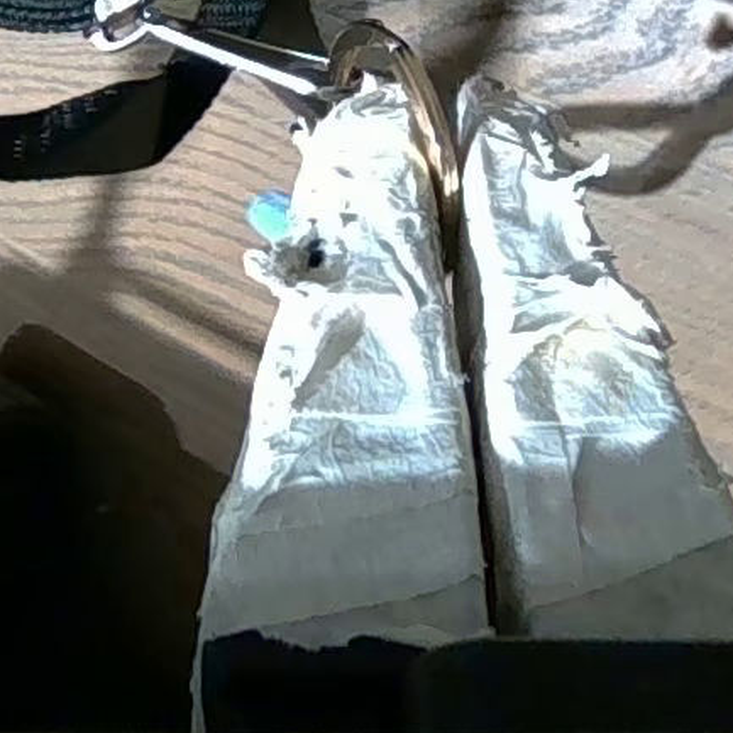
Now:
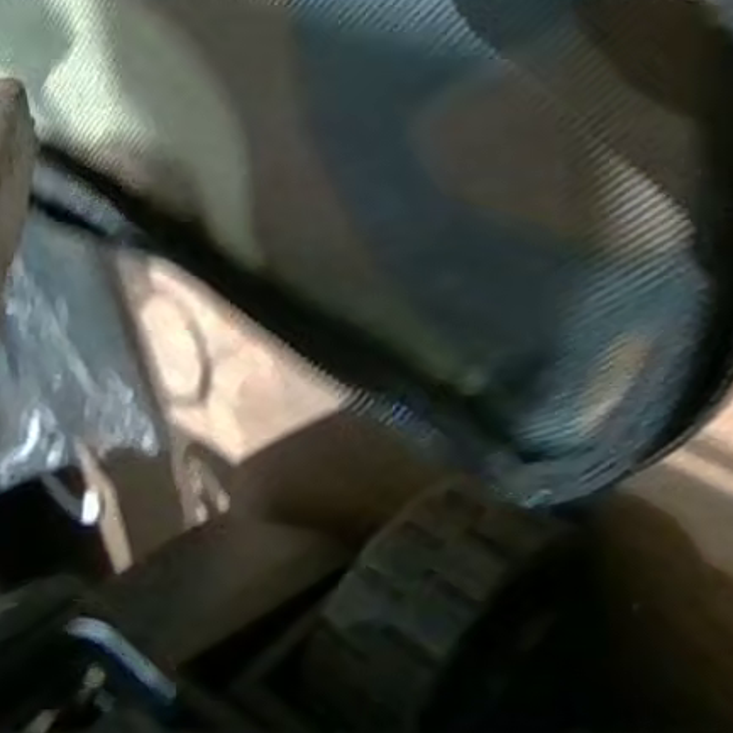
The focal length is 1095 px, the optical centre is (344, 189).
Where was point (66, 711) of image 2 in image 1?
out of view
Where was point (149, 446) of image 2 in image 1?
out of view
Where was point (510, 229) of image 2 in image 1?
out of view
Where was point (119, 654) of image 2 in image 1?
out of view
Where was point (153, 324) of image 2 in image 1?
out of view
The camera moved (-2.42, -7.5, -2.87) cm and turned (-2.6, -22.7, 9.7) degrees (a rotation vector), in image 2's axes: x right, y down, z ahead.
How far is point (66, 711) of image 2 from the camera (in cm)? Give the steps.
Match in image 1: out of view, so can't triangulate
Depth by eye ≈ 38.0 cm
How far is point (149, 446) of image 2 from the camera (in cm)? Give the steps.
Match in image 1: out of view, so can't triangulate
Depth by eye ≈ 76.9 cm
